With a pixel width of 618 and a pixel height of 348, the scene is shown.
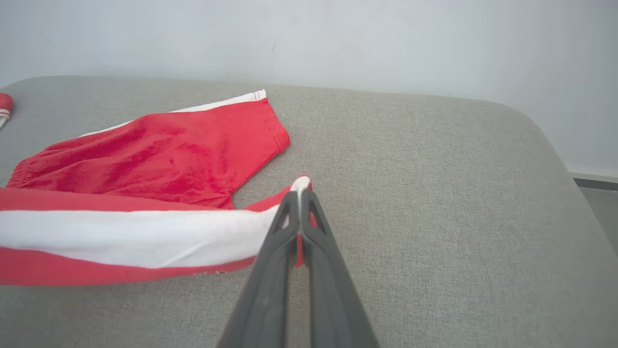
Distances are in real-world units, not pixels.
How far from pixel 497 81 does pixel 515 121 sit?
178 mm

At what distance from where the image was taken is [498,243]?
0.784 ft

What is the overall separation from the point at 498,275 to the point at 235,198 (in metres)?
0.276

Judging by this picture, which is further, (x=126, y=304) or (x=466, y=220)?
(x=466, y=220)

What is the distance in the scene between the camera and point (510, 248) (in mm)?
236

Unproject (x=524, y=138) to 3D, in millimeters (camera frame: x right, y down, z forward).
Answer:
(318, -79, 340)

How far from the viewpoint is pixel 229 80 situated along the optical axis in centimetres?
56.9

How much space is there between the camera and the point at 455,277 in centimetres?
21.9

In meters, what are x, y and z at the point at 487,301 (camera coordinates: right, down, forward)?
(0.161, 0.100, 0.209)

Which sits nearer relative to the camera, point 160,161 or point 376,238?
point 376,238

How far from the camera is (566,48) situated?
0.406 m

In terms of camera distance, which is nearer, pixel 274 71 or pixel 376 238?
pixel 376 238

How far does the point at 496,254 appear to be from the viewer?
0.763ft

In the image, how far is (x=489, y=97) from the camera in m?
0.507

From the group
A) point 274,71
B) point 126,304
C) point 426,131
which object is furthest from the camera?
point 274,71

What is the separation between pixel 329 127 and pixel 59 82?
51.0 centimetres

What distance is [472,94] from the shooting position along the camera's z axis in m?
0.510

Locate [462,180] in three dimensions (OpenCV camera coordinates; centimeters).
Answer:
(18.4, -1.4, 28.3)

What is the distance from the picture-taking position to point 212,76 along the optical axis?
22.23 inches

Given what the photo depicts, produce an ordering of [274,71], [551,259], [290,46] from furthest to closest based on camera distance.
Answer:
[274,71], [290,46], [551,259]

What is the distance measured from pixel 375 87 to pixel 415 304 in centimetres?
47.1

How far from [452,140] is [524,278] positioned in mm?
186

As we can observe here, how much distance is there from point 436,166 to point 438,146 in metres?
0.039
